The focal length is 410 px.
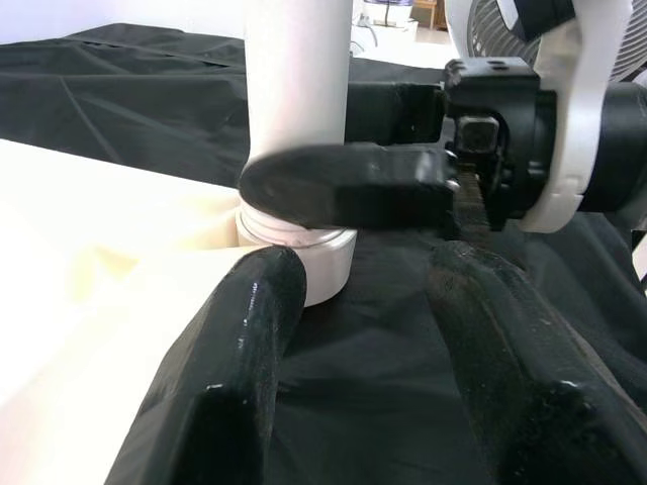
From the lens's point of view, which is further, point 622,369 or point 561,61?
point 622,369

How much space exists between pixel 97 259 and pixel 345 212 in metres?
0.124

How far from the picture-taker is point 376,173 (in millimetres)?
125

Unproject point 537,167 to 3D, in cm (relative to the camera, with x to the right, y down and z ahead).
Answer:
(6.6, -2.4, 12.9)

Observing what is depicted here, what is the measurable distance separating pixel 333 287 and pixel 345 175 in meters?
0.079

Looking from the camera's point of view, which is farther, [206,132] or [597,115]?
[206,132]

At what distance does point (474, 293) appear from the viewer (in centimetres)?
7.3

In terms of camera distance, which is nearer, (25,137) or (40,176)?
(40,176)

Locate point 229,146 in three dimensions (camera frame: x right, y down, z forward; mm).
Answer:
(-76, -77, 324)

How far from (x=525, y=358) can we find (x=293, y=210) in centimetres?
9.7

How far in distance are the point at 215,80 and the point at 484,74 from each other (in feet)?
1.087

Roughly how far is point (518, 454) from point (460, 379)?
0.063 ft

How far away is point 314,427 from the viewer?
15.4 centimetres

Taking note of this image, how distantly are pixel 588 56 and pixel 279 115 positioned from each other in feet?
0.310

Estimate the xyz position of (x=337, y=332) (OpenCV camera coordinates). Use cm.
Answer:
(0.5, 4.1, 18.8)

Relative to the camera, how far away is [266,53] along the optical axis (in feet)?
0.446

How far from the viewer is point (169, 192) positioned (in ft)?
0.695

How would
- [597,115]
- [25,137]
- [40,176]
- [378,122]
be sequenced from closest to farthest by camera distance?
1. [597,115]
2. [378,122]
3. [40,176]
4. [25,137]

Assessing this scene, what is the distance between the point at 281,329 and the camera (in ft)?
0.277

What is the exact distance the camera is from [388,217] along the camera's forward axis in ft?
0.429

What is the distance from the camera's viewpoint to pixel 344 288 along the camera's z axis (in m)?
0.209

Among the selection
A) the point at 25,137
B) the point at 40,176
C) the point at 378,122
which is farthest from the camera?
the point at 25,137

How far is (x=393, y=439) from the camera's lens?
151 millimetres
